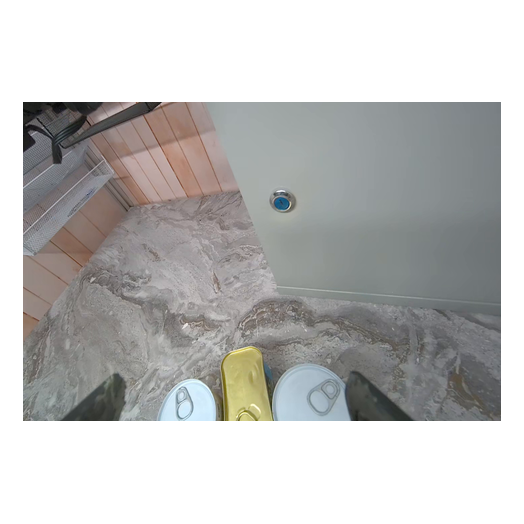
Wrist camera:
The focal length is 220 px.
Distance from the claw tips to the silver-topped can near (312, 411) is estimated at 16 cm.
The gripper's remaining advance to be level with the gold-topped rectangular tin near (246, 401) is 9 cm.
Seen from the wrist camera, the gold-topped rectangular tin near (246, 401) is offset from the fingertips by 2 cm to the right.
